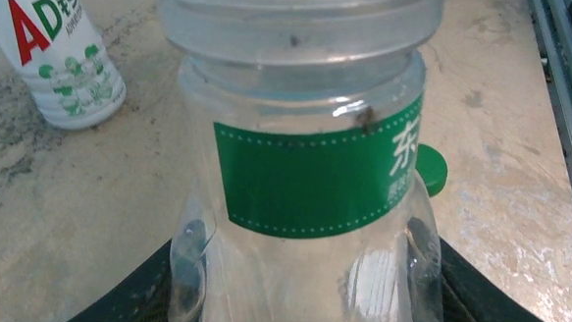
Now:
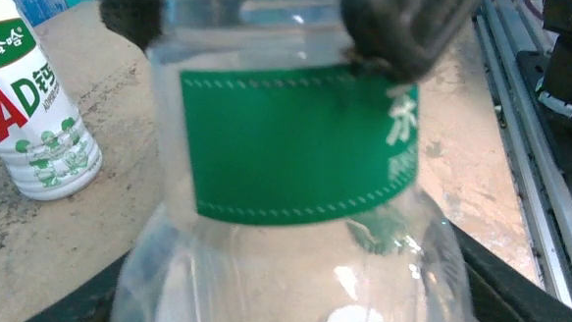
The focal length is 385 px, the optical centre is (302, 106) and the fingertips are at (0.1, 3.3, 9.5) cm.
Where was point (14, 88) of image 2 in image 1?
[35, 8]
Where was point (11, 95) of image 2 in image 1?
[32, 16]
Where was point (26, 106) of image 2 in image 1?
[48, 29]
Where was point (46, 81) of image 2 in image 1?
[68, 4]
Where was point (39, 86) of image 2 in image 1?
[61, 8]
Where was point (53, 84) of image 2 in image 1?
[75, 7]
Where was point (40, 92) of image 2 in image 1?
[62, 15]
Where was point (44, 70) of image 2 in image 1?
out of view
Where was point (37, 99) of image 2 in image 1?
[60, 22]
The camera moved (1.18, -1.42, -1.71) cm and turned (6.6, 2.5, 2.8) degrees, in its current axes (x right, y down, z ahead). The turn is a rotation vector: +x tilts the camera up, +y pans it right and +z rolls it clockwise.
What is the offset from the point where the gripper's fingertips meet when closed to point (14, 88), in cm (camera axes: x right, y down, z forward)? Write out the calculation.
Same point in image 1: (35, 8)
Lens distortion: small
Corrected for the turn = (35, 8) rotated by (-6.6, -2.5, -2.8) degrees = (12, 65)
Shift in y = 65 - 88 = -23 px
Pixels from centre = 65 - 106 = -41 px
Depth = (focal length * move down - pixels from centre * move ahead) / shift = (385 * (-1.42) - (-41) * (-1.71)) / (-23) = (-546.7 - 70.11) / (-23) = -616.81 / (-23) = 26.8 cm
Right of the camera: about -20.4 cm
Down from the camera: about -1.2 cm
From the fingertips = (right, down, depth) - fingertips = (-20.4, -1.2, 26.8) - (0.1, 3.3, 9.5) = (-20.5, -4.5, 17.3) cm
Between the fingers? no
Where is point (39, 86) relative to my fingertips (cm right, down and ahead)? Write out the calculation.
Same point in image 1: (61, 8)
Lens distortion: small
Corrected for the turn = (61, 8) rotated by (-6.6, -2.5, -2.8) degrees = (39, 64)
Shift in y = 64 - 86 = -22 px
Pixels from centre = 64 - 106 = -42 px
Depth = (focal length * move down - pixels from centre * move ahead) / shift = (385 * (-1.42) - (-42) * (-1.71)) / (-22) = (-546.7 - 71.82) / (-22) = -618.52 / (-22) = 28.1 cm
Right of the camera: about -19.4 cm
Down from the camera: about -1.5 cm
From the fingertips = (right, down, depth) - fingertips = (-19.4, -1.5, 28.1) - (0.1, 3.3, 9.5) = (-19.5, -4.8, 18.6) cm
Between the fingers? no
